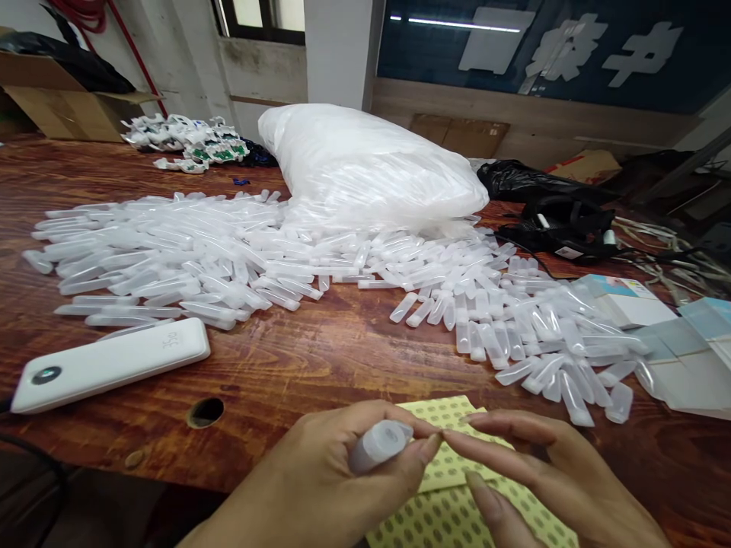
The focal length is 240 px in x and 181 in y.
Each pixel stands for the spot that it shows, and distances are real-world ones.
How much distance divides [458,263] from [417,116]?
182.9 cm

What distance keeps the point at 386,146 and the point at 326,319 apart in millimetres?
426

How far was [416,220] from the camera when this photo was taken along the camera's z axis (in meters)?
0.426

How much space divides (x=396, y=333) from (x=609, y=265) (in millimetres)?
563

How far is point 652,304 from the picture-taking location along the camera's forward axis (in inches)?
15.33

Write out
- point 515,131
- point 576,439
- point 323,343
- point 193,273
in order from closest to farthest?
point 576,439 < point 323,343 < point 193,273 < point 515,131

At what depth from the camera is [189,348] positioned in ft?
0.867

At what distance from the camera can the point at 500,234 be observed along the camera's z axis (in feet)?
1.862

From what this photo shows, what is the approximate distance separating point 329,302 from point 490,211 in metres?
0.635

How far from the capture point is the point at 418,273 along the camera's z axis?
0.408 m

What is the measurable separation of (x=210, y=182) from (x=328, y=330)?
0.675m

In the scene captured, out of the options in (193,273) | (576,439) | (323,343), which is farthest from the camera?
(193,273)

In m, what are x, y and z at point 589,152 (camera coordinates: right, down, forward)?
(1.516, -1.086, 1.640)

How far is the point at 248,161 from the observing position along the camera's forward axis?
0.803 meters

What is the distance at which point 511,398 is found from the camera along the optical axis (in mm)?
289

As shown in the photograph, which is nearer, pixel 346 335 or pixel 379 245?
pixel 346 335

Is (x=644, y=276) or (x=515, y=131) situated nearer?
(x=644, y=276)

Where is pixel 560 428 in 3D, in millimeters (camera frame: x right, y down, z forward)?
(112, 118, 140)

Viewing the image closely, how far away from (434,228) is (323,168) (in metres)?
0.261

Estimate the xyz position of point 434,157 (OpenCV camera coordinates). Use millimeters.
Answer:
(129, -286, 447)

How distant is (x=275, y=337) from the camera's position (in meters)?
0.313

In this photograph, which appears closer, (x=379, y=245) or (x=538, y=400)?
(x=538, y=400)

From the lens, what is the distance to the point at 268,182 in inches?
27.71
